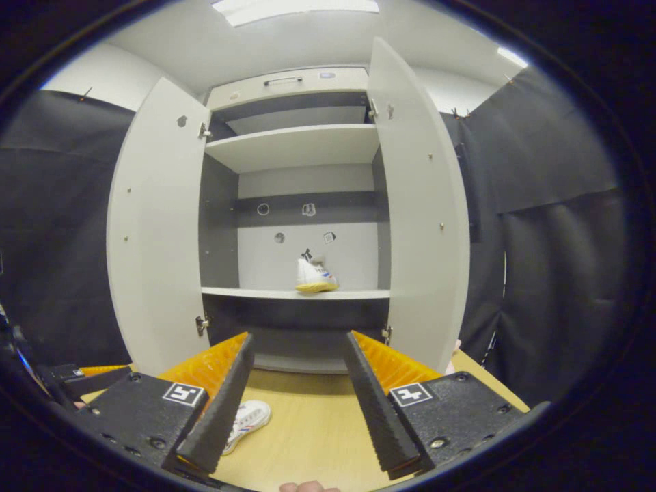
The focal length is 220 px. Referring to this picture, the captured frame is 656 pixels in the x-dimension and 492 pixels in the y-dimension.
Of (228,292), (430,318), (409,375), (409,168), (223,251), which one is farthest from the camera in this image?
(223,251)

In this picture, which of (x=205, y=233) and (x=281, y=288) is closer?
(x=205, y=233)

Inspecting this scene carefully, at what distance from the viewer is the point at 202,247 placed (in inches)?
19.56

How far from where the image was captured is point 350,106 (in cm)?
55.5

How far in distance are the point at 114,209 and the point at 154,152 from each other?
0.166 metres

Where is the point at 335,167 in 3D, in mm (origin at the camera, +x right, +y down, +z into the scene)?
(31, -306, 712)

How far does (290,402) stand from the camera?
1.338ft

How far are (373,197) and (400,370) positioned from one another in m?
0.668

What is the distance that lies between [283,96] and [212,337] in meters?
0.798

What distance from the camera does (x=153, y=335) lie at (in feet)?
0.926

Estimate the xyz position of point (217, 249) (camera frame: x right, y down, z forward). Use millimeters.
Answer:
(-319, 11, 577)

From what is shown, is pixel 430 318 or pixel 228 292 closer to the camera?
pixel 430 318

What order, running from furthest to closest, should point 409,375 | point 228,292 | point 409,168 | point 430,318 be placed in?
point 228,292 > point 409,168 > point 430,318 > point 409,375

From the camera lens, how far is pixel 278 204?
28.51 inches

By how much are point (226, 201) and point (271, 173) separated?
0.663 feet

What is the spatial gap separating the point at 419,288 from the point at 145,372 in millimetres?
509

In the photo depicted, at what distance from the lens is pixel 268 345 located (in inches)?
21.48

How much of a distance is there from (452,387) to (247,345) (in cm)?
12.6

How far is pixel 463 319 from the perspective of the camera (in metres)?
0.919

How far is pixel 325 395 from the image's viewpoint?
449 millimetres

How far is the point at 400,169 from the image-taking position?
351mm

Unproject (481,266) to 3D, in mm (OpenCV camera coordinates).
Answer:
(801, 108, 920)

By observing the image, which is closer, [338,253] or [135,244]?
[135,244]
